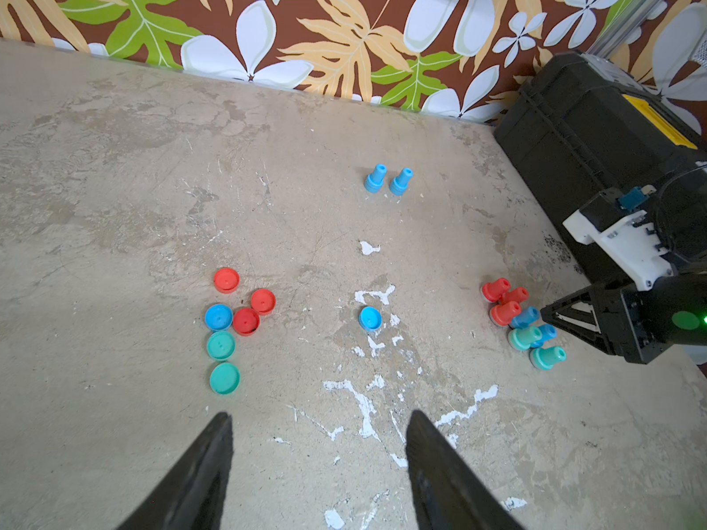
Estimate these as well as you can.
What's the camera's distance to pixel [184, 342]? A rough figure will do. Tell me briefly.

Estimated at 265 mm.

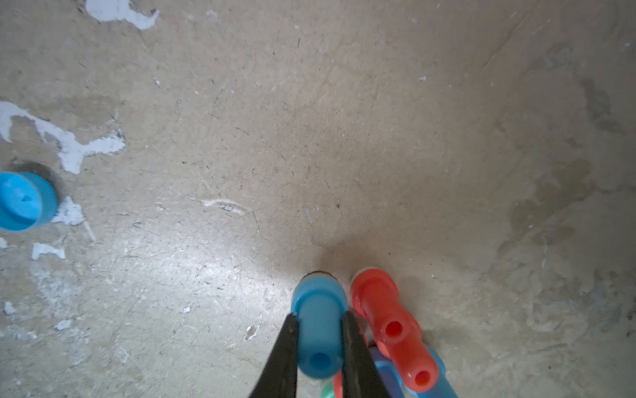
What's the camera's distance to pixel [473, 384]? A rough figure will do. Tell me briefly.

Estimated at 150 mm.

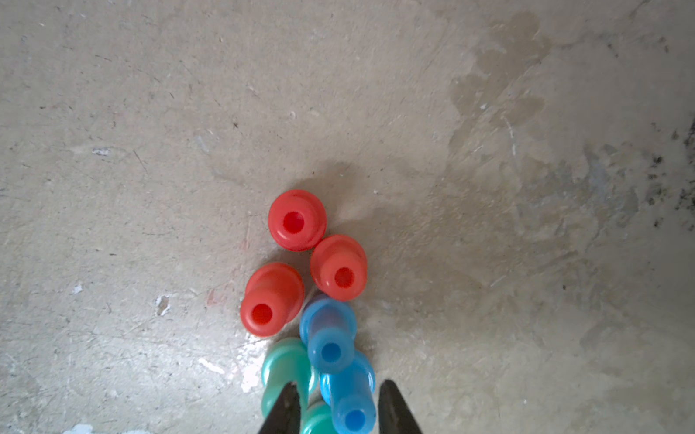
What's the camera's distance to pixel [360, 61]? A rough figure will do. Tell me briefly.

Estimated at 144 mm.

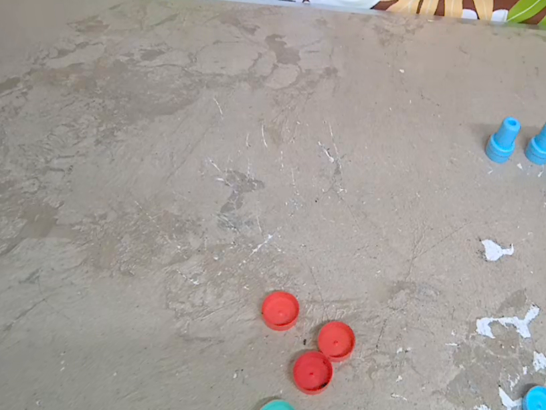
What's the camera's distance to pixel [540, 6]? A rough figure will do. Tell me briefly.

Estimated at 591 mm.

